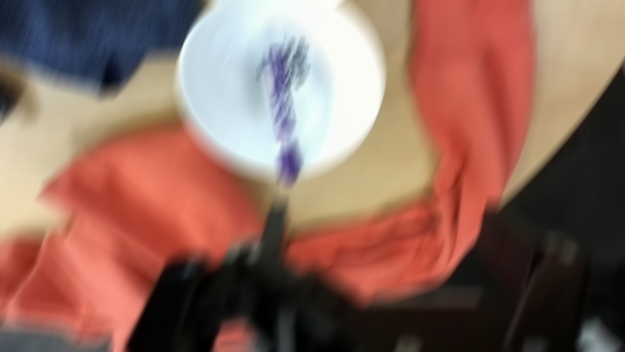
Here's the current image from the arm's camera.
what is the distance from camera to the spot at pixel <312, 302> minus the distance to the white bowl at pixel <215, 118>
-21.1 cm.
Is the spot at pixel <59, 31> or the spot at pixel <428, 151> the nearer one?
The spot at pixel <59, 31>.
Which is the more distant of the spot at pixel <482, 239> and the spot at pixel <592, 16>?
The spot at pixel <592, 16>.
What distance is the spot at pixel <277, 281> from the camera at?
9.5 cm.
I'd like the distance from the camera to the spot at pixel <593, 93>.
36.3 cm.
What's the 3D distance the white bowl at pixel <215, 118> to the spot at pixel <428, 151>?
22.6 cm.
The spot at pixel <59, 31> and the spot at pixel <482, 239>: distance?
30.6 cm.
